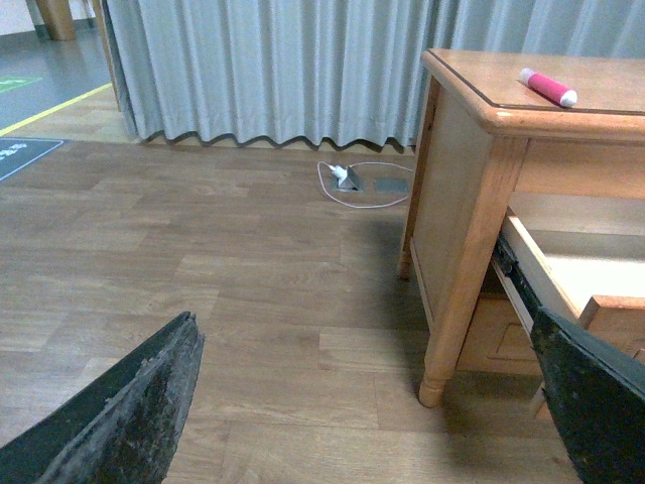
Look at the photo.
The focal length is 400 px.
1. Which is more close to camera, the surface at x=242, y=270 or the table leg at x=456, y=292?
the table leg at x=456, y=292
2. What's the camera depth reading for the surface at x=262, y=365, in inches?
30.3 inches
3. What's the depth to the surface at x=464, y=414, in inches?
27.0 inches
